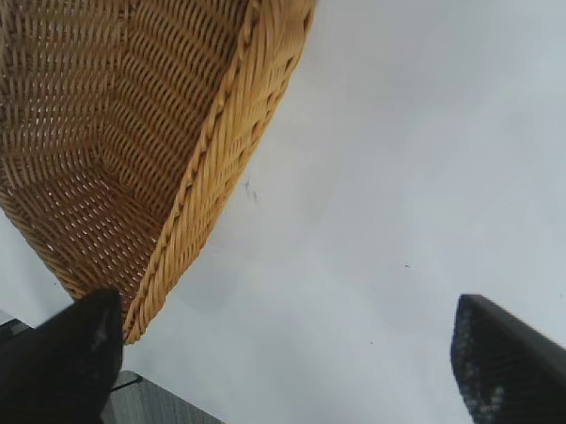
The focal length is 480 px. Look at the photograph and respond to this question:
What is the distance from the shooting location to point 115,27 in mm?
318

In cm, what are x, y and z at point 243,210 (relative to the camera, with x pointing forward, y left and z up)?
(32.9, 2.7, 0.1)

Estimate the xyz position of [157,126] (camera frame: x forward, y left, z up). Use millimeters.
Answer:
(342, 90, 61)

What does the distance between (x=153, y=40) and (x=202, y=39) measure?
1.67 inches

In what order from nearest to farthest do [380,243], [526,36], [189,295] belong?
1. [526,36]
2. [380,243]
3. [189,295]

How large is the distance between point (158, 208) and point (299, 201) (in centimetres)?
12.9

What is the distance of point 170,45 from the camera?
1.019 feet

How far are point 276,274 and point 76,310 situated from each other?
0.770 feet

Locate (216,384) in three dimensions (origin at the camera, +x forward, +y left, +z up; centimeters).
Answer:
(43.6, 6.0, -15.7)

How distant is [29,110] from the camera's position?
0.310 metres

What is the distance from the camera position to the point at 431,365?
290mm

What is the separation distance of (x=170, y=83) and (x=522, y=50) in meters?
0.215

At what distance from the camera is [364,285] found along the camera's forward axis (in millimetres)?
293

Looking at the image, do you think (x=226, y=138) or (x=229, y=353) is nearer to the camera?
(x=226, y=138)

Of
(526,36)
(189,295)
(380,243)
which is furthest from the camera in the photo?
(189,295)

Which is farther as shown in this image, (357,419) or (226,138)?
(357,419)

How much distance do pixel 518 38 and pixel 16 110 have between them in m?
0.288

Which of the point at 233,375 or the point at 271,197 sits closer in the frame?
the point at 271,197

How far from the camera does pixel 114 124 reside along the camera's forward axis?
0.350 meters

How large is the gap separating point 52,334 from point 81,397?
0.058 feet

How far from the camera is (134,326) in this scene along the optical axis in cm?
29.4

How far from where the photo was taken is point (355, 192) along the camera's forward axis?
27.1cm

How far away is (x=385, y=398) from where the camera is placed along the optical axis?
321 mm
